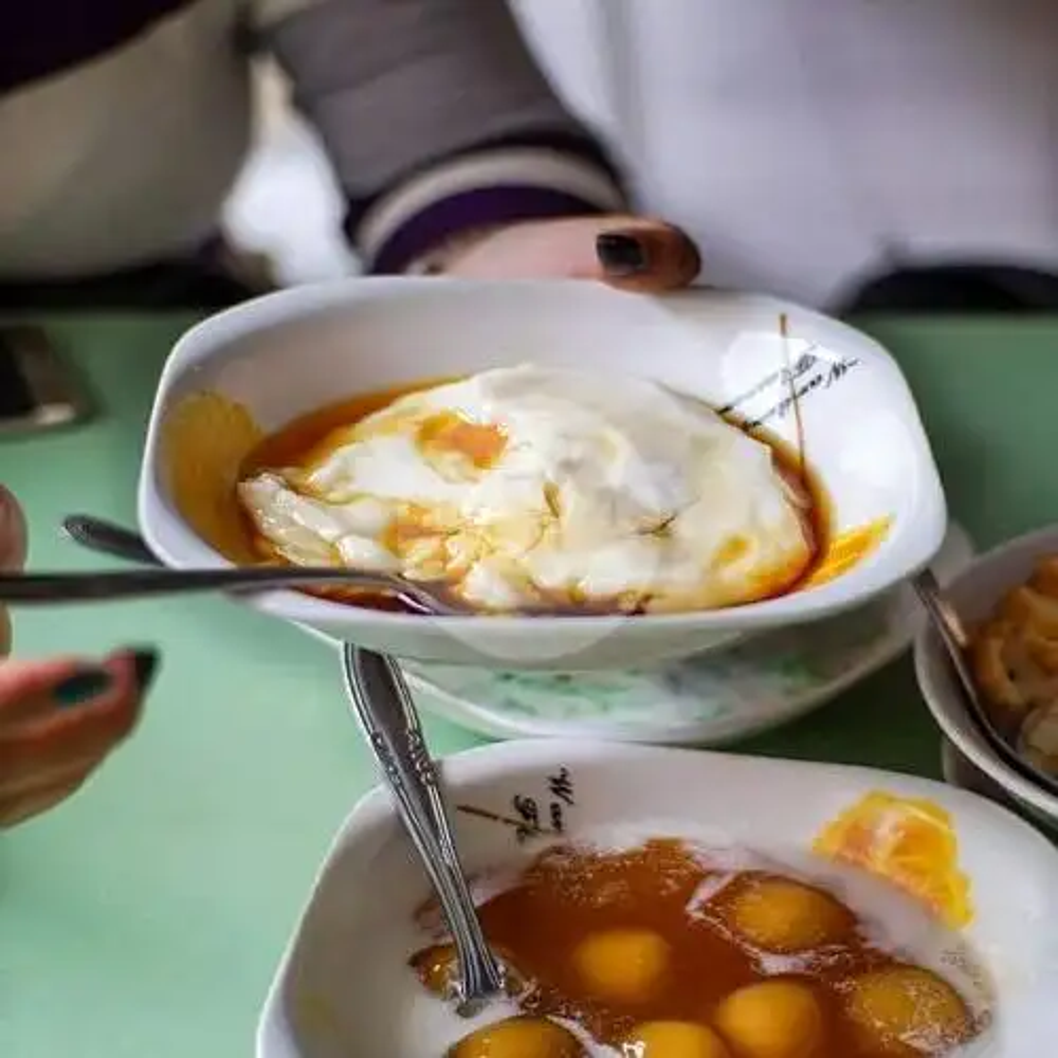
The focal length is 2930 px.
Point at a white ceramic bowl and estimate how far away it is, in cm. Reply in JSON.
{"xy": [559, 331], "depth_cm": 67.8}
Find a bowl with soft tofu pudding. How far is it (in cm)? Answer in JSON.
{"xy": [540, 464], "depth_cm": 60.6}
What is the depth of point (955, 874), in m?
0.576
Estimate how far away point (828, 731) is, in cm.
64.2
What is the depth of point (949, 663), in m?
0.612
